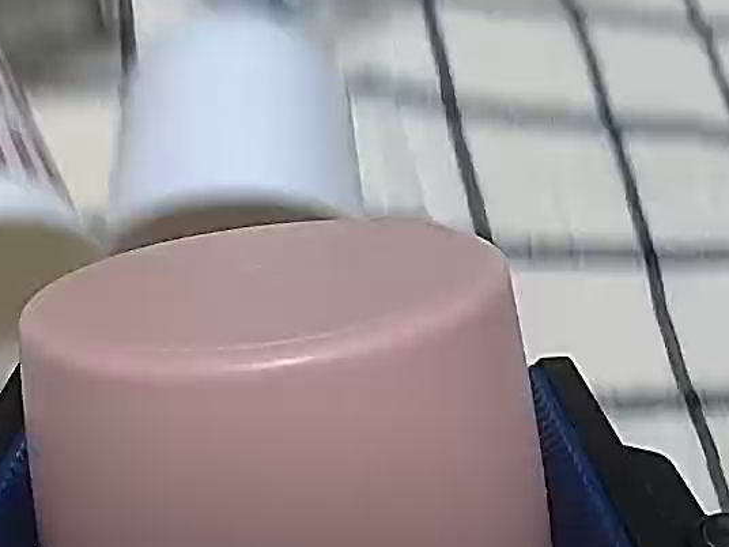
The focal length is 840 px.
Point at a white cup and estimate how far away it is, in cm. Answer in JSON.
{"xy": [233, 110], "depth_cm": 19.7}
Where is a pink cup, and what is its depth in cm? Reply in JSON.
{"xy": [286, 441], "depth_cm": 7.1}
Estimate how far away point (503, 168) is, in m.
0.272
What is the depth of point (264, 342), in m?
0.075
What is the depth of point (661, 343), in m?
0.242
